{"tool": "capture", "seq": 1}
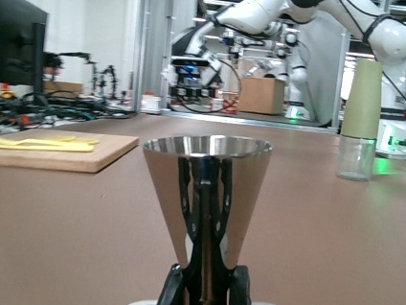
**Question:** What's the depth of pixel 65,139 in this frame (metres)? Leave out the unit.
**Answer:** 0.728

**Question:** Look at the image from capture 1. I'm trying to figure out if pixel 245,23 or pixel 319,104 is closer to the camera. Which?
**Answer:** pixel 245,23

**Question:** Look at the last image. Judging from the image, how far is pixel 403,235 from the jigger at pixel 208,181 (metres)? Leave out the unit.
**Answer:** 0.385

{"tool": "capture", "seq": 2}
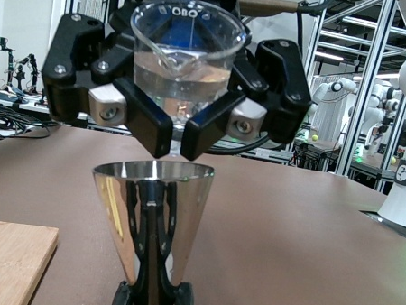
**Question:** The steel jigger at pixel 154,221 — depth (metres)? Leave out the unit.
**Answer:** 0.117

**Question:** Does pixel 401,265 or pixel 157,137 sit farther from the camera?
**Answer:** pixel 401,265

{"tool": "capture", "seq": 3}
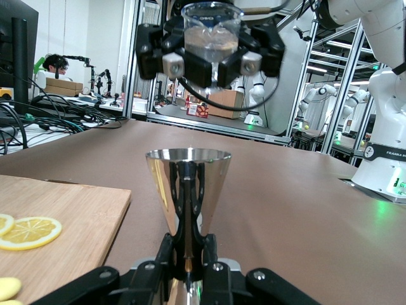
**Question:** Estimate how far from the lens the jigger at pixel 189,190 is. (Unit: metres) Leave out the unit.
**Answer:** 0.117

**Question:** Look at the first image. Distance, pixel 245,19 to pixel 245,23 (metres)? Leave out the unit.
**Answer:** 0.011

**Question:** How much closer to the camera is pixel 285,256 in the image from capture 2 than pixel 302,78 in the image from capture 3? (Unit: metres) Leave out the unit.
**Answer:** 1.458

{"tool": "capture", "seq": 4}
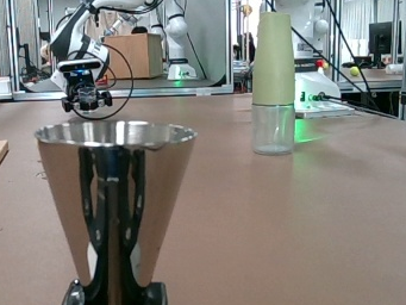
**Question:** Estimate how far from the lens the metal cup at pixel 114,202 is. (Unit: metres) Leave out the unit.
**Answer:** 0.118

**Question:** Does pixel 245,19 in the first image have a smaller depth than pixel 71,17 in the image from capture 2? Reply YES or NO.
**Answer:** NO

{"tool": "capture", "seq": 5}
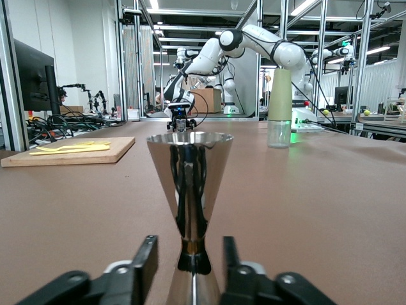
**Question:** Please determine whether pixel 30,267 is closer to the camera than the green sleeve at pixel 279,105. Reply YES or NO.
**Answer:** YES

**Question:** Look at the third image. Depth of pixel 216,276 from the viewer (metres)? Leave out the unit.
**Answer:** 0.110

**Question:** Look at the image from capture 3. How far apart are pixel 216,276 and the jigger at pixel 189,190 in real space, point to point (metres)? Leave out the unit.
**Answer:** 0.040

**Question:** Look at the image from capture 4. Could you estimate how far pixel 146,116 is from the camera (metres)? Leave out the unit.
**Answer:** 1.271

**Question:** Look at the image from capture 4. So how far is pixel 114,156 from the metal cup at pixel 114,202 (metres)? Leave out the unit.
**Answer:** 0.013

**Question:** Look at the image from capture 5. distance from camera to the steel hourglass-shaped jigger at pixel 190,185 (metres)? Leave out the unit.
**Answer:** 0.126

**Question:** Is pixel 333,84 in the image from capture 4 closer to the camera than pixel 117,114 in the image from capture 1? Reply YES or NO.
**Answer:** YES

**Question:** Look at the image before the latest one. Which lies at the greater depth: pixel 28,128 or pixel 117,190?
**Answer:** pixel 28,128

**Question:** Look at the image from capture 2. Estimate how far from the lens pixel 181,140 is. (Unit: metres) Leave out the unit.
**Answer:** 0.187

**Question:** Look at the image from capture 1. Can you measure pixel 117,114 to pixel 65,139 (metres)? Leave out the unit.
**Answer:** 1.075

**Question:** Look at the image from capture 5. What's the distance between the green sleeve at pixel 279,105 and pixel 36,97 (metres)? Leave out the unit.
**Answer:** 1.213

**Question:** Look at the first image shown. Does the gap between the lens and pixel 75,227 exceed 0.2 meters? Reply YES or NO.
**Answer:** YES

